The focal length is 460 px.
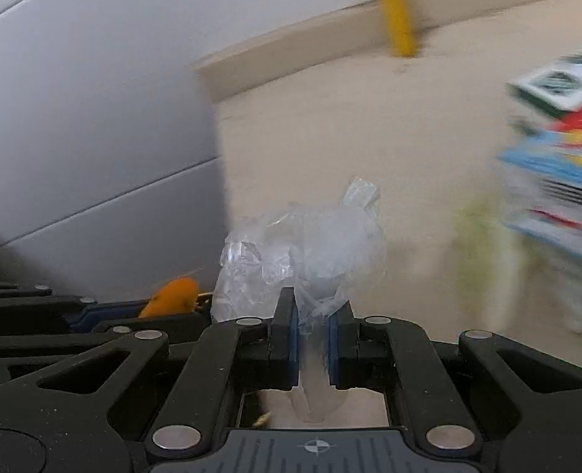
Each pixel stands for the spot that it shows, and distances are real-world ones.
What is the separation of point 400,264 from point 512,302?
0.068 meters

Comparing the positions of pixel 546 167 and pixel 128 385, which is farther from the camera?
pixel 546 167

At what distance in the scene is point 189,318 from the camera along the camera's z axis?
0.200 metres

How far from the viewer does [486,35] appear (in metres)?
0.380

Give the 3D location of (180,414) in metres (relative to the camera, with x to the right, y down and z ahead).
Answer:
(-0.017, 0.027, 0.065)

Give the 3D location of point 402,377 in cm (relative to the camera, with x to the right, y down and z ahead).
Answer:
(1.9, 2.4, 7.5)

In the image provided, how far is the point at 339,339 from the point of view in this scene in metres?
0.103

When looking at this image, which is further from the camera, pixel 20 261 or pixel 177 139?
pixel 20 261

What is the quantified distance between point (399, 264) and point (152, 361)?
19.6 cm

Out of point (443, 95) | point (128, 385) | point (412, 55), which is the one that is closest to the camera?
point (128, 385)

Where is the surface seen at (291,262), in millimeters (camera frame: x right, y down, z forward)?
(0, 8, 142)

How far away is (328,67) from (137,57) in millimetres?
176

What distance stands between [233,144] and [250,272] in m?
0.245

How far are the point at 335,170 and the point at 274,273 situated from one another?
191mm

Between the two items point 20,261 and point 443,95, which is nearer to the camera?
point 443,95

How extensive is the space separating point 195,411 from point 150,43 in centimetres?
38.2

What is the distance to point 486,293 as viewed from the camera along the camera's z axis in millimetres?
224

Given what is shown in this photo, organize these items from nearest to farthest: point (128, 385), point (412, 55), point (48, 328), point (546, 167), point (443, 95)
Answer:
point (128, 385)
point (546, 167)
point (48, 328)
point (443, 95)
point (412, 55)

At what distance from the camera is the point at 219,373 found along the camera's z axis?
7.8cm

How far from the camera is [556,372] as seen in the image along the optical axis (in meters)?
0.071

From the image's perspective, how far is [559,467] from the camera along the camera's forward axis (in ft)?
0.157

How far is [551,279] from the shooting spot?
0.723ft

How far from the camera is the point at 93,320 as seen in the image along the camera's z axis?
0.218 meters
